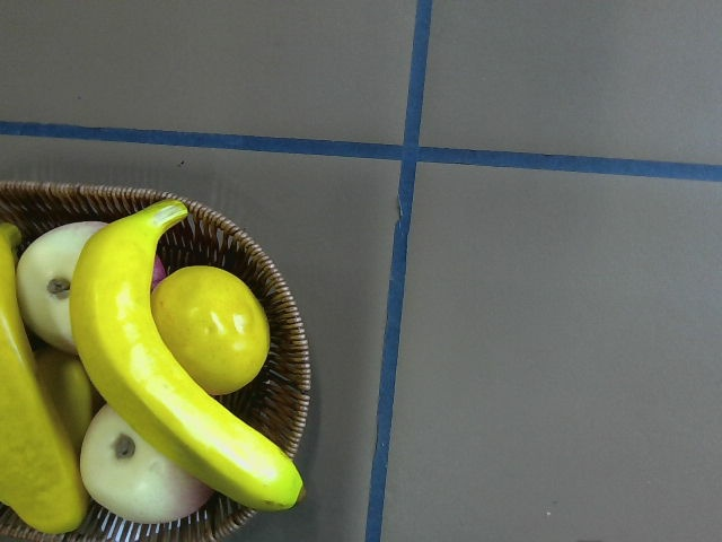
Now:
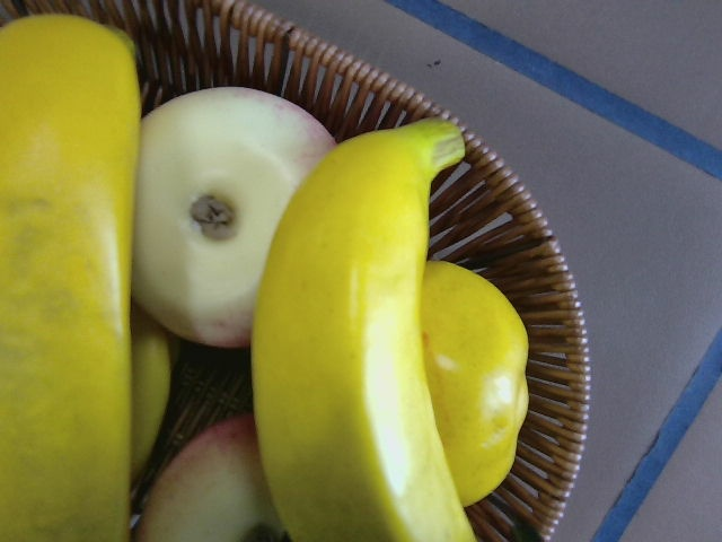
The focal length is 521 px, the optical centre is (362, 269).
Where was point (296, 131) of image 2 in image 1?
[84, 235]
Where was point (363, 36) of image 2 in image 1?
[140, 165]
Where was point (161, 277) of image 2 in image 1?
[46, 324]
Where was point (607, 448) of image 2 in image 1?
[363, 332]
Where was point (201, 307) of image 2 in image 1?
[68, 331]
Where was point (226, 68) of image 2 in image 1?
[67, 214]
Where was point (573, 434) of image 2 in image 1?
[294, 325]
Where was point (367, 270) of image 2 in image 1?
[98, 281]
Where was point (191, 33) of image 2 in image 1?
[41, 206]
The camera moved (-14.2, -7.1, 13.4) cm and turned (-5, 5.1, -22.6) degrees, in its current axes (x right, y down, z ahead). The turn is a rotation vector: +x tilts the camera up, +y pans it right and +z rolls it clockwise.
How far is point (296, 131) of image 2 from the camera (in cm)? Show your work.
Match in image 1: (84, 235)
Lens distortion: small
Without the rotation = (84, 235) rotated by (5, -5.1, 22.6) degrees = (63, 65)
Shift in x = 63 - 296 = -233 px
Pixels from centre = 63 - 362 = -299 px
Depth = (focal length · move right - pixels from centre · move ahead) / shift = (521 · (-14.2) - (-299) · 13.4) / (-233) = (-7398.2 - (-4006.6)) / (-233) = -3391.6 / (-233) = 14.6 cm
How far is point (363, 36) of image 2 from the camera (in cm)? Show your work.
Match in image 1: (140, 165)
Lens distortion: small
Without the rotation = (140, 165) rotated by (5, -5.1, 22.6) degrees = (148, 20)
Shift in x = 148 - 363 = -215 px
Pixels from centre = 148 - 362 = -214 px
Depth = (focal length · move right - pixels from centre · move ahead) / shift = (521 · (-14.2) - (-214) · 13.4) / (-215) = (-7398.2 - (-2867.6)) / (-215) = -4530.6 / (-215) = 21.1 cm
